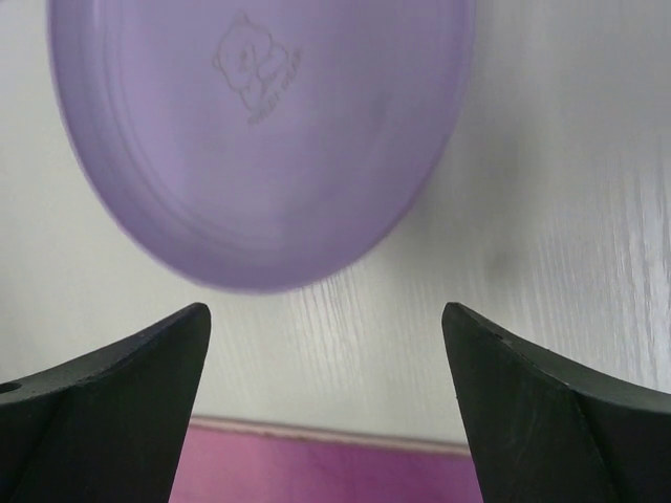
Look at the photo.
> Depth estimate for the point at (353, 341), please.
It's roughly 19.6 centimetres from the lens.
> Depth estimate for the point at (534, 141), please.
It's roughly 14.8 centimetres from the lens.
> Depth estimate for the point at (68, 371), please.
It's roughly 8.5 centimetres from the lens.
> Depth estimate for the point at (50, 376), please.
It's roughly 8.2 centimetres from the lens.
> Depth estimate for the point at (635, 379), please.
It's roughly 15.1 centimetres from the lens.
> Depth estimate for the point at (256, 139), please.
It's roughly 18.9 centimetres from the lens.
